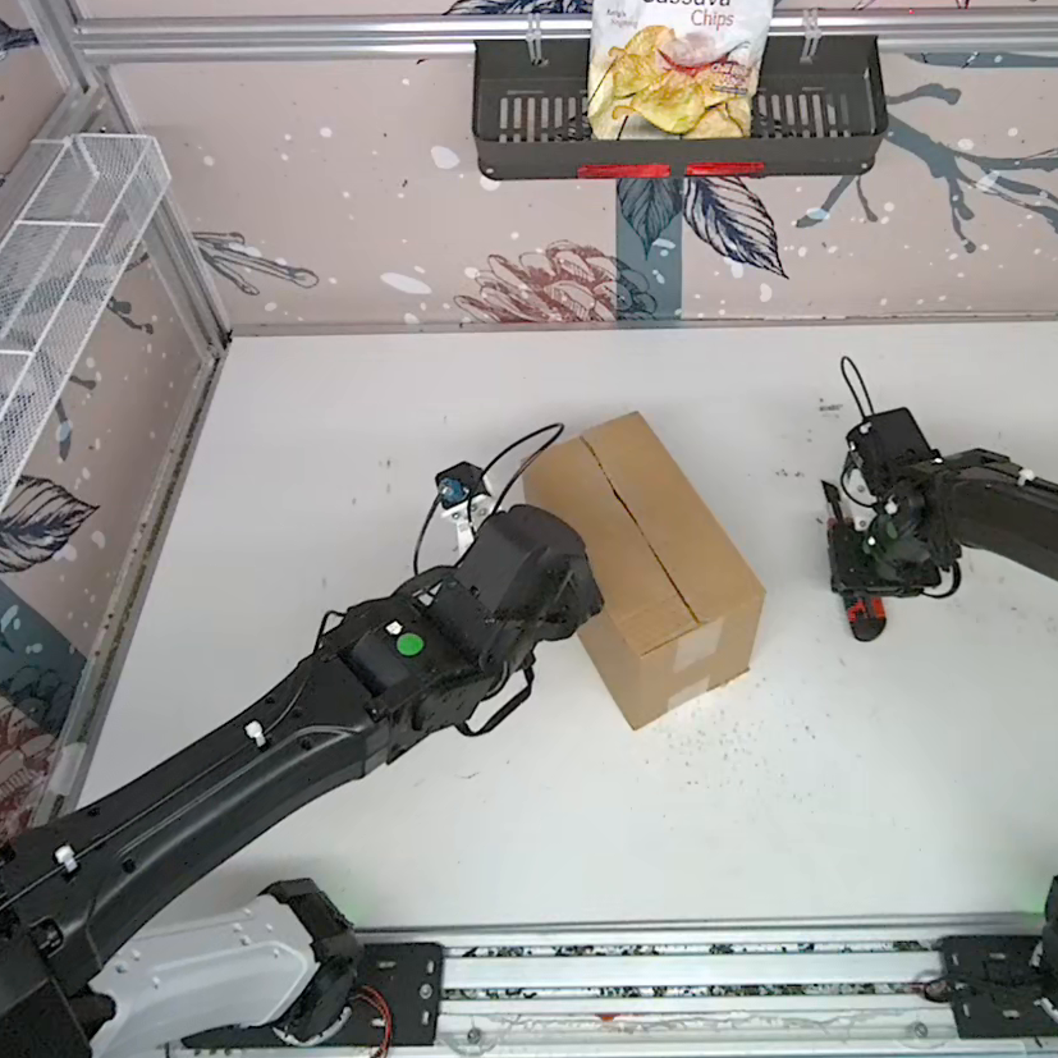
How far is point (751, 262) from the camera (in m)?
1.22
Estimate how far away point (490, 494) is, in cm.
71.9
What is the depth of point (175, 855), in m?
0.44
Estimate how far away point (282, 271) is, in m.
1.21
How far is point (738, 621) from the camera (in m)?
0.79
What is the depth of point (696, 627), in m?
0.79
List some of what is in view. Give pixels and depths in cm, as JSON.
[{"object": "Chuba cassava chips bag", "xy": [659, 76], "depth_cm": 89.0}, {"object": "aluminium base rail", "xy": [702, 995], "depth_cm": 75.6}]
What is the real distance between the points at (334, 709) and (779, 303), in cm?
89.1
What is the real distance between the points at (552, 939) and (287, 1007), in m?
0.23
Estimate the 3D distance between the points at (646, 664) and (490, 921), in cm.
28.1
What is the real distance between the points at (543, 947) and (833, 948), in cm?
24.2
